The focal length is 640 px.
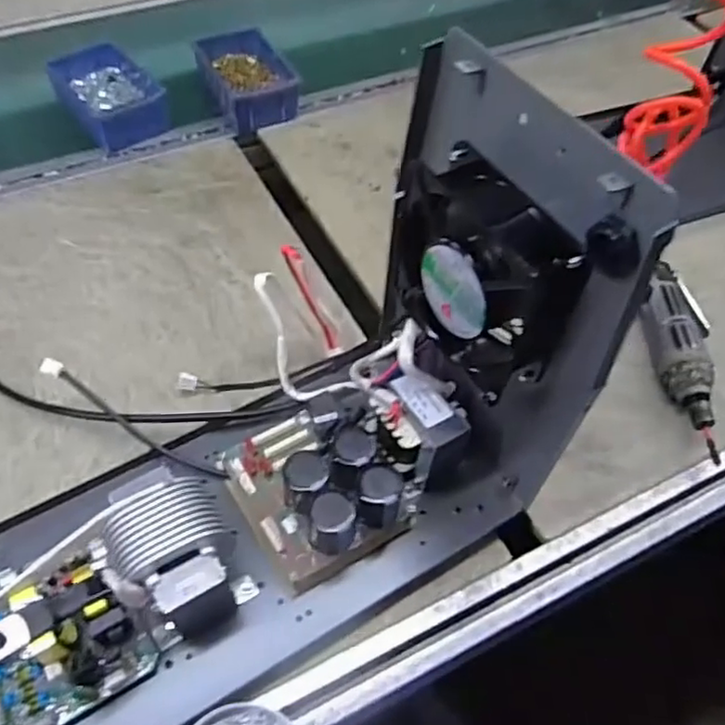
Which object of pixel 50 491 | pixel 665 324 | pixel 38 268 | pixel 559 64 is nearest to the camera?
pixel 50 491

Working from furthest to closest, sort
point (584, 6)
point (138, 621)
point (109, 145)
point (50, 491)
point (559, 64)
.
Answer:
1. point (584, 6)
2. point (559, 64)
3. point (109, 145)
4. point (50, 491)
5. point (138, 621)

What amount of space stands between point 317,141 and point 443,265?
48.1cm

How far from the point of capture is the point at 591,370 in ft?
1.205

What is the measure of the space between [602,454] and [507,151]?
0.955 ft

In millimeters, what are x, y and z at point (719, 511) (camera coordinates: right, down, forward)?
(297, 125, 534)

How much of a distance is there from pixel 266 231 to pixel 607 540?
1.503 feet

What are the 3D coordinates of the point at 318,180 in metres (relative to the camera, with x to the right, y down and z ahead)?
(-0.052, -0.211, 0.770)

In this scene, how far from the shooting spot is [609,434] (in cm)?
55.1

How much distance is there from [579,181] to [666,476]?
325 millimetres

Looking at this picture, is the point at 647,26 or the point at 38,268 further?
the point at 647,26

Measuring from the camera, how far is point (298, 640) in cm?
45.0

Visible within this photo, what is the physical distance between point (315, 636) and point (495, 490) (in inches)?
7.32

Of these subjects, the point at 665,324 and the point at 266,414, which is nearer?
the point at 266,414

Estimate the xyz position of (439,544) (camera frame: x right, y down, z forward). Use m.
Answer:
(0.060, 0.144, 0.500)

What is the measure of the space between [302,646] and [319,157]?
575 millimetres

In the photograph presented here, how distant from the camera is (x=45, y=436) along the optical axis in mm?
543

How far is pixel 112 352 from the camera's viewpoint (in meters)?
0.602

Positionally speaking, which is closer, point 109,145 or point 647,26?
point 109,145

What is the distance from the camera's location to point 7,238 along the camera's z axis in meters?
0.691

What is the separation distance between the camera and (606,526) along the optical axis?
51.7 centimetres

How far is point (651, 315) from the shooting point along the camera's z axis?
61.9 centimetres

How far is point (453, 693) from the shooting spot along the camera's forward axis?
41.94 inches
